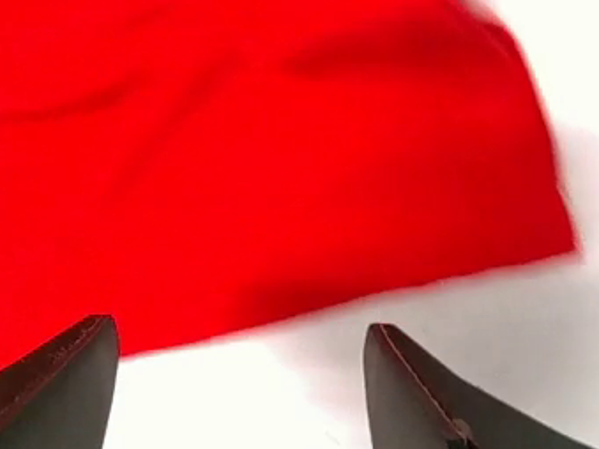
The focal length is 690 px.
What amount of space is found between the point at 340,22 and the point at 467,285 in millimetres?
78

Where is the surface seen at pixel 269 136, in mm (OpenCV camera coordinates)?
(-8, -24, 191)

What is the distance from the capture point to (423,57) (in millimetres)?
175

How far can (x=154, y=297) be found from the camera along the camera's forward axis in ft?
0.710

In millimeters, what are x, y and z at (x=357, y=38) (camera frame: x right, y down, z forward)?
(14, -46, 176)

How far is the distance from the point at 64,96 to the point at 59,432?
0.122 metres

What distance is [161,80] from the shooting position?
0.626ft

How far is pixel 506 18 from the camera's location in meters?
0.169

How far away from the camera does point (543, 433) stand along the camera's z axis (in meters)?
0.087

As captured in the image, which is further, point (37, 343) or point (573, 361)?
point (37, 343)

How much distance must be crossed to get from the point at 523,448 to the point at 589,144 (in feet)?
0.375

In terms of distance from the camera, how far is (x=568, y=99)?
0.172 meters

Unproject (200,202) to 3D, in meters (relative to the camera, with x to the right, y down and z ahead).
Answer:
(-0.029, -0.006, 0.202)

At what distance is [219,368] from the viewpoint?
0.221 metres

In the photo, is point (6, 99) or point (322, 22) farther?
point (6, 99)

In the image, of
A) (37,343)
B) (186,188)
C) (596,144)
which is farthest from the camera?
(37,343)

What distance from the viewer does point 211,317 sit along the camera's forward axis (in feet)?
0.704

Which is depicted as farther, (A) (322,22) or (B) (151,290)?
(B) (151,290)

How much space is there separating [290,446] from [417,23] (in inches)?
5.36

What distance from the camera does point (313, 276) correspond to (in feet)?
0.662

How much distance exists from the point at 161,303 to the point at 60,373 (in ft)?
0.363

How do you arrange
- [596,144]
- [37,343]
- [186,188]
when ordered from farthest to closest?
[37,343] > [186,188] > [596,144]

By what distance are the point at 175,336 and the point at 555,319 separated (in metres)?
0.114
